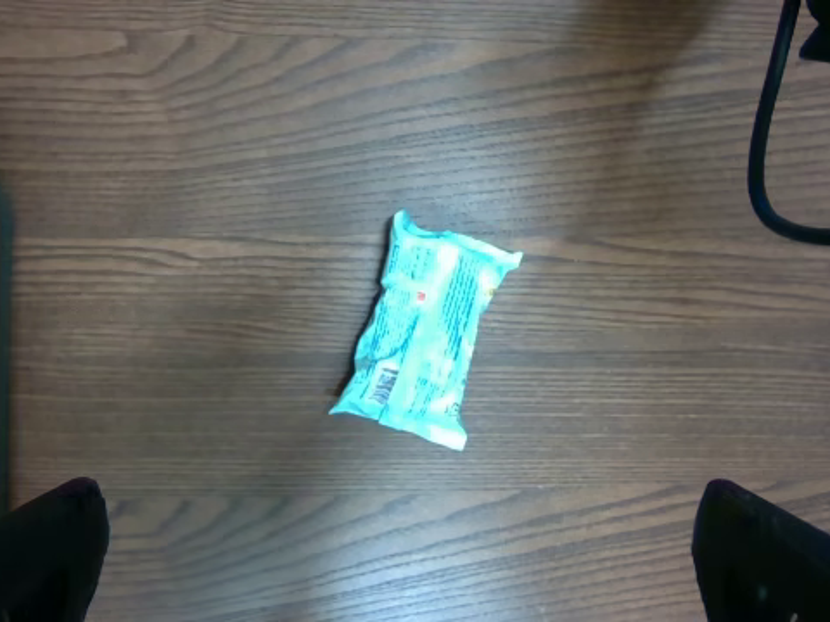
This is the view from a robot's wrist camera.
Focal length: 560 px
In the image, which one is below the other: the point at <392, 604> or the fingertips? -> In the image, the point at <392, 604> is below the fingertips.
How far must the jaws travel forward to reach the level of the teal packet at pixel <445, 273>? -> It's 23.2 cm.
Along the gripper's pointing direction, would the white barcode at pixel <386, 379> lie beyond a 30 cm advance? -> No
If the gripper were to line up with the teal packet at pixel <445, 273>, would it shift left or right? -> Right, no doubt.
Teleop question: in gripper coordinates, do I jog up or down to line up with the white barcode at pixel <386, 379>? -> Go down.
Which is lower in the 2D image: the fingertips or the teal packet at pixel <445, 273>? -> In the 2D image, the fingertips appear lower than the teal packet at pixel <445, 273>.
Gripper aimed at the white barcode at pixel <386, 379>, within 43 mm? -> No
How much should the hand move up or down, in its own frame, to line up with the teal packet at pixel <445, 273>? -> Move 5.1 cm down.
